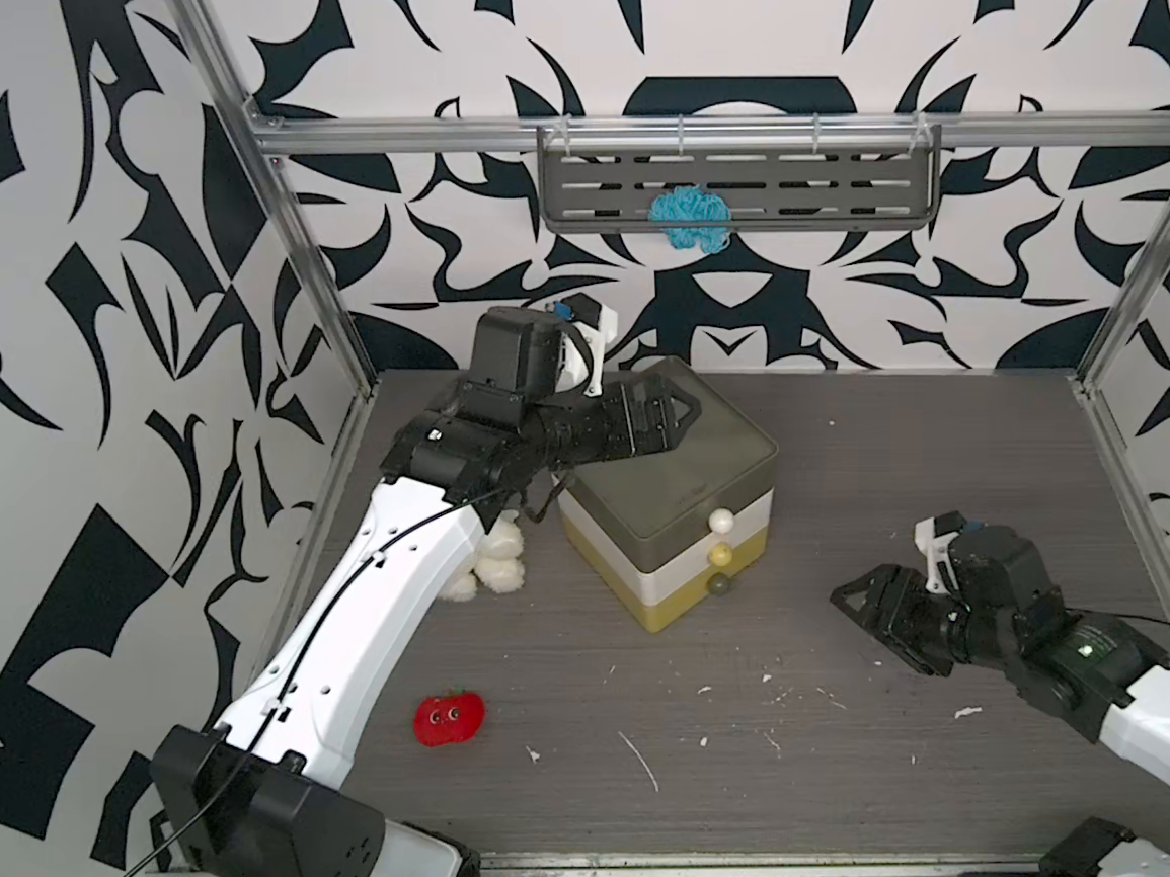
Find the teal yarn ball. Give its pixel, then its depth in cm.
(691, 217), 93.1 cm
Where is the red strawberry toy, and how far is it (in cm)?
(451, 716), 84.7 cm
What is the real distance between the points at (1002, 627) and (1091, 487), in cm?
64.1
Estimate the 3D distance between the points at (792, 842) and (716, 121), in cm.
82.9
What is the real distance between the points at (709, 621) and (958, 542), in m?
0.414
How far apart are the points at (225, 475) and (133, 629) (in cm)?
21.7
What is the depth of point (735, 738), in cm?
86.8
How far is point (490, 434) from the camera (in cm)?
52.3
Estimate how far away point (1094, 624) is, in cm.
57.4
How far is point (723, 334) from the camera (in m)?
1.221
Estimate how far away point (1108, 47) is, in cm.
89.2
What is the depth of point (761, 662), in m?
0.924
